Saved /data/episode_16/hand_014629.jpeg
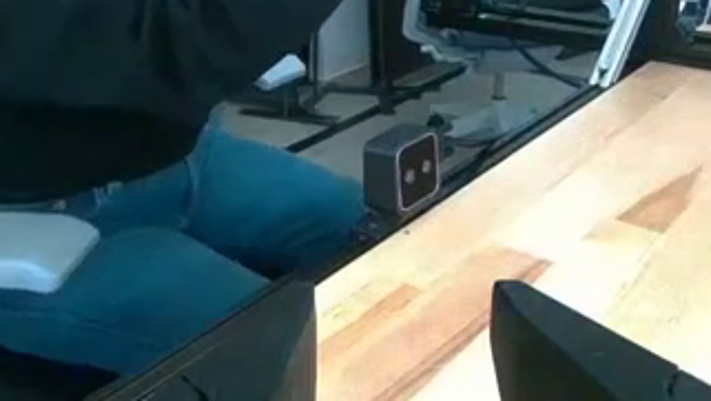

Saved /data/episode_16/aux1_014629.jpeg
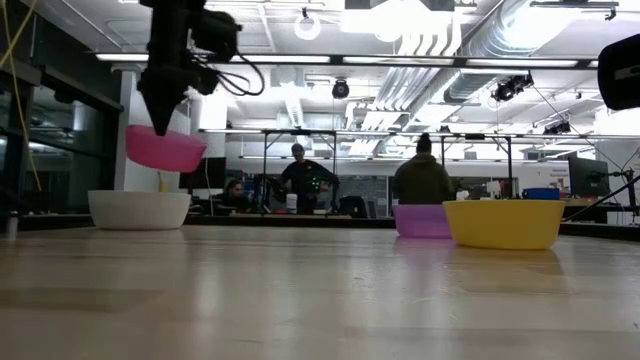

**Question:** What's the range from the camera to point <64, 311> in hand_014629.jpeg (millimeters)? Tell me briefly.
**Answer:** Looks like 567 mm.

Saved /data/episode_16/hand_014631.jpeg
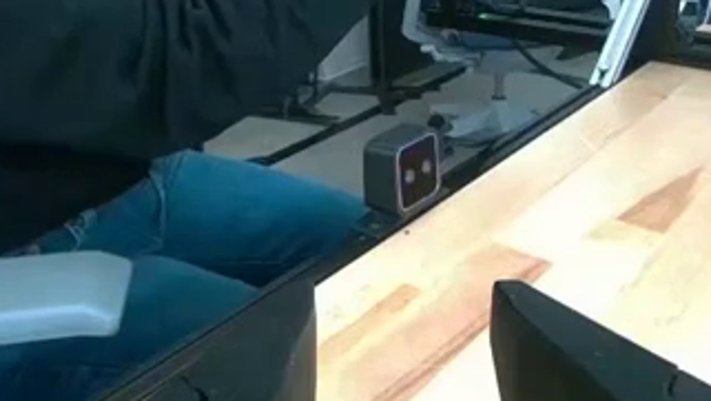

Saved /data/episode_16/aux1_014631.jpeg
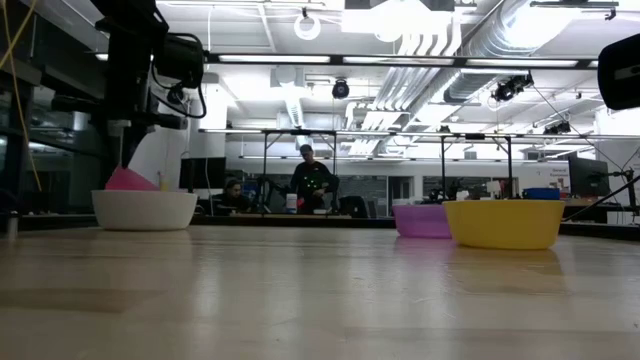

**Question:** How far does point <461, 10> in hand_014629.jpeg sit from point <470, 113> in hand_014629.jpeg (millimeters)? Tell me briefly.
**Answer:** Around 1528 mm, point to point.

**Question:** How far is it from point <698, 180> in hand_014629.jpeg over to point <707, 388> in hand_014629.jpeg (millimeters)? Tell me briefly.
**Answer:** It comes to 491 mm.

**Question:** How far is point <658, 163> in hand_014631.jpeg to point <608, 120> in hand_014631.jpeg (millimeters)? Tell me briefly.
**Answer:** I get 90 mm.

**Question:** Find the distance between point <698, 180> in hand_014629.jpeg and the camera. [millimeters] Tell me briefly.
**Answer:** Maybe 514 mm.

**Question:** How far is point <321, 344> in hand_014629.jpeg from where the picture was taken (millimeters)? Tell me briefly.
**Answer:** Estimated at 364 mm.

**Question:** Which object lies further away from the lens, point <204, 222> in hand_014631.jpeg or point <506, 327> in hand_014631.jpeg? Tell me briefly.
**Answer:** Point <204, 222> in hand_014631.jpeg is the farther one.

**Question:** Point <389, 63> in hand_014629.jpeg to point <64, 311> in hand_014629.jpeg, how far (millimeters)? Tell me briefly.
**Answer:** About 2248 mm, straight-line.

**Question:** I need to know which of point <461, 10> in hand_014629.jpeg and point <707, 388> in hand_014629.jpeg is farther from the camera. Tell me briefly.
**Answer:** Point <461, 10> in hand_014629.jpeg sits farther back.

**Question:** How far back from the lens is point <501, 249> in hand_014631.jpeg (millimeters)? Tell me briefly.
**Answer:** 439 mm or so.

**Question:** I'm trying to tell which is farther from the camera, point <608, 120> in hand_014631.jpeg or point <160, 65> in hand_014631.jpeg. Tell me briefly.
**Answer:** Point <608, 120> in hand_014631.jpeg, by depth.

